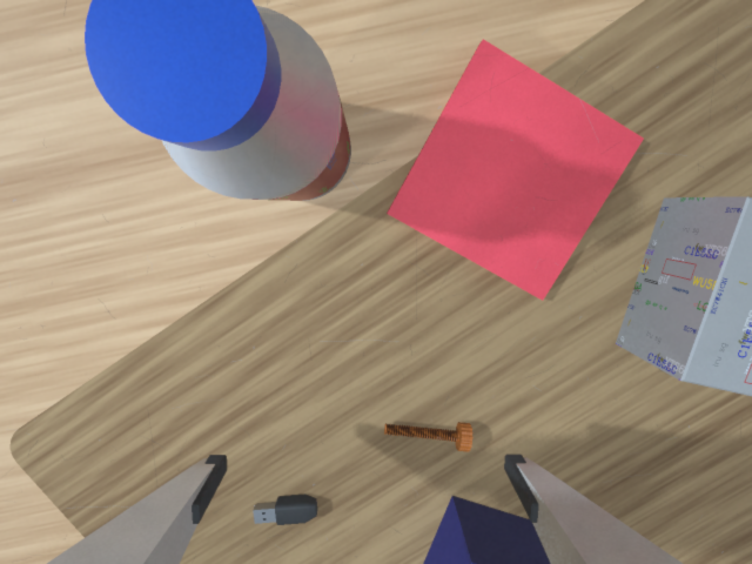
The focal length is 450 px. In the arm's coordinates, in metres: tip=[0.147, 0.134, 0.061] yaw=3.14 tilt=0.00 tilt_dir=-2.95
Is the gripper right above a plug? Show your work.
Plug: at (287, 510)
Spot straight below the gripper: (366, 397)
Error right in the picture ≈ -0.042 m
Error up in the picture ≈ -0.058 m
Picture right, in the arm's axes = (cos(yaw), sin(yaw)) = (cos(3.14), sin(3.14)) = (-1.000, 0.002)
Picture up, in the arm's axes = (-sin(yaw), cos(yaw)) = (-0.002, -1.000)
Move = error right · picture right + error up · picture up = -0.042 · (-1.000, 0.002) + (-0.058) · (-0.002, -1.000) = (0.042, 0.058) m
New position = tip + move = (0.147, 0.134) + (0.042, 0.058) = (0.189, 0.192) m
Distance to move = √(0.042² + 0.058²) = 0.072 m
Lined up (within 0.02 m)? 0.072 ≥ 0.02, so no
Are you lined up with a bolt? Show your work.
Bolt: at (436, 434)
Spot straight below the gripper: (366, 397)
Error right in the picture ≈ 0.036 m
Error up in the picture ≈ -0.016 m
Picture right, in the arm's axes = (cos(yaw), sin(yaw)) = (cos(3.14), sin(3.14)) = (-1.000, 0.002)
Picture up, in the arm's axes = (-sin(yaw), cos(yaw)) = (-0.002, -1.000)
Move = error right · picture right + error up · picture up = 0.036 · (-1.000, 0.002) + (-0.016) · (-0.002, -1.000) = (-0.036, 0.016) m
New position = tip + move = (0.147, 0.134) + (-0.036, 0.016) = (0.111, 0.150) m
Distance to move = √((-0.036)² + 0.016²) = 0.039 m
Lined up (within 0.02 m)? 0.039 ≥ 0.02, so no
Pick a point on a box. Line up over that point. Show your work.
Box: at (696, 294)
Spot straight below the gripper: (366, 397)
Error right in the picture ≈ 0.137 m
Error up in the picture ≈ 0.064 m
Picture right, in the arm's axes = (cos(yaw), sin(yaw)) = (cos(3.14), sin(3.14)) = (-1.000, 0.002)
Picture up, in the arm's axes = (-sin(yaw), cos(yaw)) = (-0.002, -1.000)
Move = error right · picture right + error up · picture up = 0.137 · (-1.000, 0.002) + 0.064 · (-0.002, -1.000) = (-0.137, -0.064) m
New position = tip + move = (0.147, 0.134) + (-0.137, -0.064) = (0.010, 0.070) m
Distance to move = √((-0.137)² + (-0.064)²) = 0.151 m
Lined up already (within 0.02 m)? 0.151 ≥ 0.02, so no
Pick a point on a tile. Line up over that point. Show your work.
Tile: at (514, 172)
Spot straight below the gripper: (366, 397)
Error right in the picture ≈ 0.068 m
Error up in the picture ≈ 0.116 m
Picture right, in the arm's axes = (cos(yaw), sin(yaw)) = (cos(3.14), sin(3.14)) = (-1.000, 0.002)
Picture up, in the arm's axes = (-sin(yaw), cos(yaw)) = (-0.002, -1.000)
Move = error right · picture right + error up · picture up = 0.068 · (-1.000, 0.002) + 0.116 · (-0.002, -1.000) = (-0.068, -0.116) m
New position = tip + move = (0.147, 0.134) + (-0.068, -0.116) = (0.079, 0.018) m
Distance to move = √((-0.068)² + (-0.116)²) = 0.134 m
Lined up already (within 0.02 m)? 0.134 ≥ 0.02, so no
